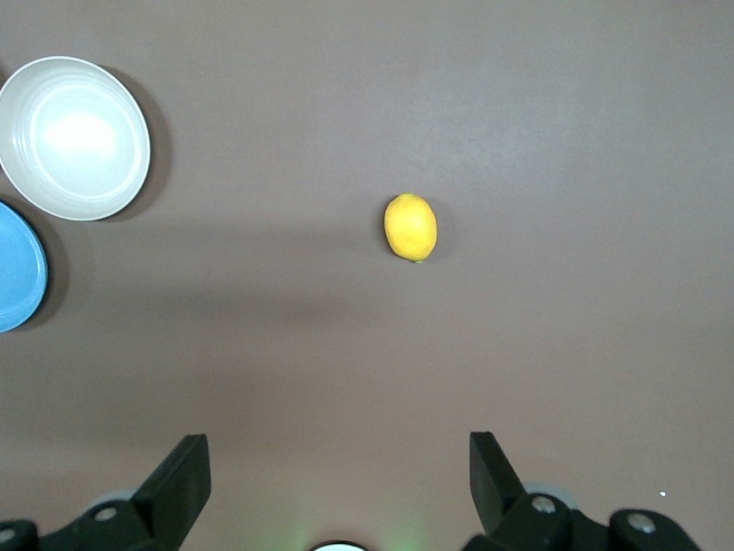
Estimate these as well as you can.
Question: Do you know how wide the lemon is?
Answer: 6.1 cm

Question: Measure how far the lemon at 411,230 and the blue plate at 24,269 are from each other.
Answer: 51.7 cm

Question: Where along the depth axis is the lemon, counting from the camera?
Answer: 53.5 cm

